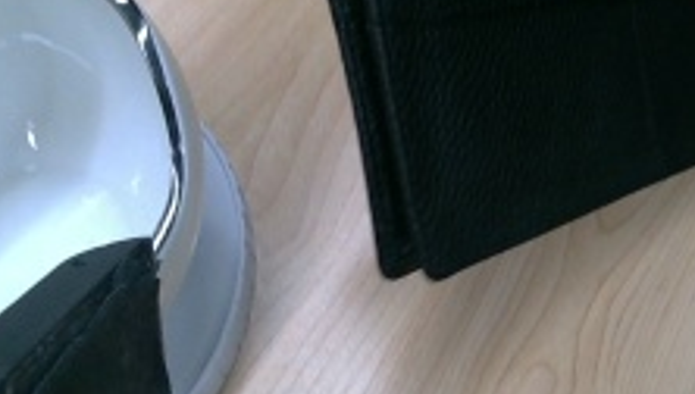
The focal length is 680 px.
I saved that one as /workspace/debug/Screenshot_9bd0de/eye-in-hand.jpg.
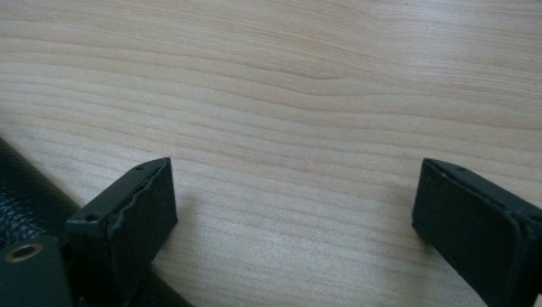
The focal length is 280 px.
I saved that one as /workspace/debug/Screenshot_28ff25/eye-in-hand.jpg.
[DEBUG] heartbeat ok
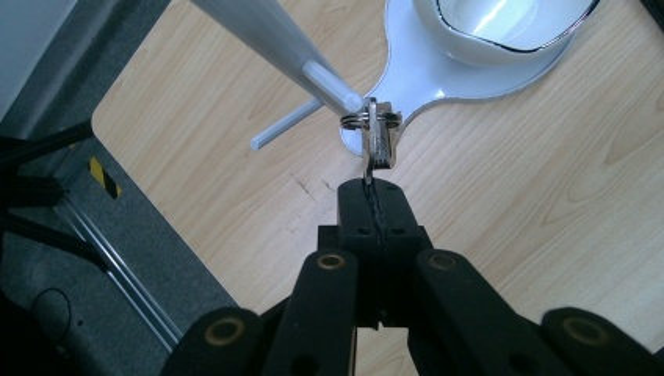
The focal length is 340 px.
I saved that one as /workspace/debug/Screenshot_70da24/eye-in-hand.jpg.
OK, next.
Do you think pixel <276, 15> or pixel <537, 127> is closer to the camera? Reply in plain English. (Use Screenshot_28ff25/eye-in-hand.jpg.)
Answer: Of pixel <276, 15> and pixel <537, 127>, nearest the camera position is pixel <537, 127>.
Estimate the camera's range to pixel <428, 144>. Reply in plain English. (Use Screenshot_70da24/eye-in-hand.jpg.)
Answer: Pixel <428, 144> sits 0.326 metres from the camera.
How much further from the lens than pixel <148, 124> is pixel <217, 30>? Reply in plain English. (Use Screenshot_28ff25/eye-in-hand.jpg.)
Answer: The depth of pixel <217, 30> exceeds that of pixel <148, 124> by 0.028 metres.
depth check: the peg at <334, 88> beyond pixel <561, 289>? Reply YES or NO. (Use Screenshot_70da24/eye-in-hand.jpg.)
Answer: NO
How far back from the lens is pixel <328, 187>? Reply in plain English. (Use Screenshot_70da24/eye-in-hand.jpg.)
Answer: From where the picture was taken, pixel <328, 187> is about 0.353 metres away.
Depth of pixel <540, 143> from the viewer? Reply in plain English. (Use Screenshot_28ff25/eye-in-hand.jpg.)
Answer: The z-distance from the camera to pixel <540, 143> is 0.112 metres.
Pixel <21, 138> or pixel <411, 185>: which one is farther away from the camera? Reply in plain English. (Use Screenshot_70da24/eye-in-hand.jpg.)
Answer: For pixel <21, 138> versus pixel <411, 185>, the deeper object is pixel <21, 138>.
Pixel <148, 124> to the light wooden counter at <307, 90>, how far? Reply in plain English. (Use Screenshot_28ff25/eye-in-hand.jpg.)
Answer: The real-world distance between pixel <148, 124> and the light wooden counter at <307, 90> is approximately 0.070 metres.
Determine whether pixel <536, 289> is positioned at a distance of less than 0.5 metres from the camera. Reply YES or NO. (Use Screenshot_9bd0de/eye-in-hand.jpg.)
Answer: YES
